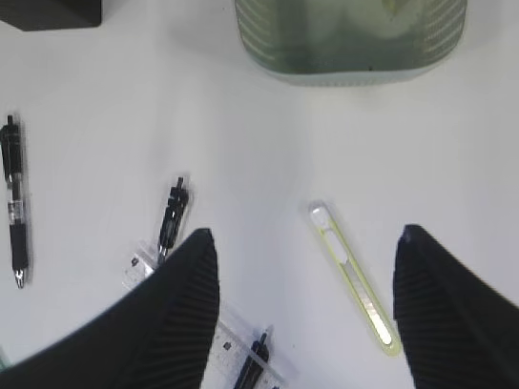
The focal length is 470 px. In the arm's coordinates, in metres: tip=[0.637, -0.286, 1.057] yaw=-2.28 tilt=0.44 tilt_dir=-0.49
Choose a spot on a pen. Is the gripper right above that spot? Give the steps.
Pen: at (17, 216)
Where the gripper would land: (329, 175)
Gap right in the image ≈ -0.259 m
Gap up in the image ≈ -0.033 m
Image right, in the arm's axes = (cos(yaw), sin(yaw)) = (cos(-2.28), sin(-2.28)) = (-0.651, -0.759)
Image up, in the arm's axes = (-sin(yaw), cos(yaw)) = (0.759, -0.651)
Move = gap right · image right + gap up · image up = -0.259 · (-0.651, -0.759) + (-0.033) · (0.759, -0.651) = (0.144, 0.218) m
Goal = tip + move = (0.637, -0.286) + (0.144, 0.218) = (0.781, -0.068) m
Distance to move = √(0.144² + 0.218²) = 0.261 m
Lined up (within 0.02 m)? 0.261 ≥ 0.02, so no
